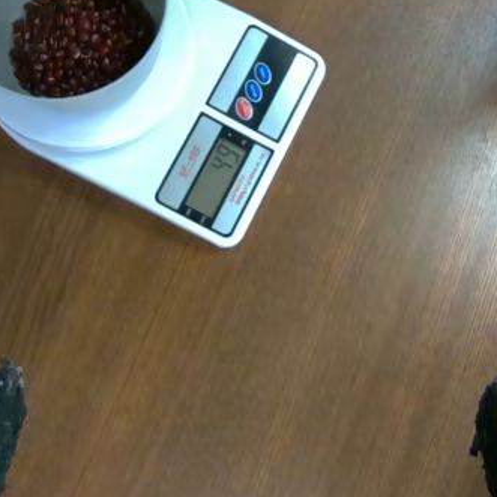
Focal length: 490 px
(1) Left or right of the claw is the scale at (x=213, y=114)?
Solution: left
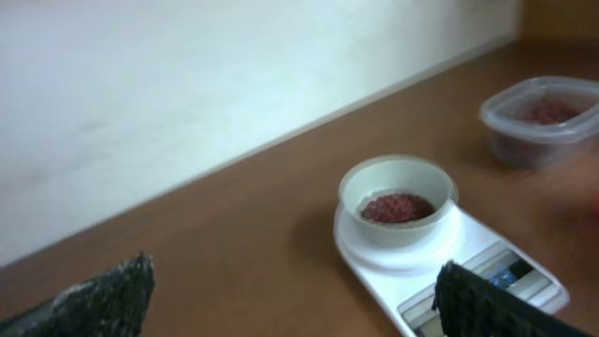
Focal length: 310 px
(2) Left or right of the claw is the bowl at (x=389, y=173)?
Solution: right
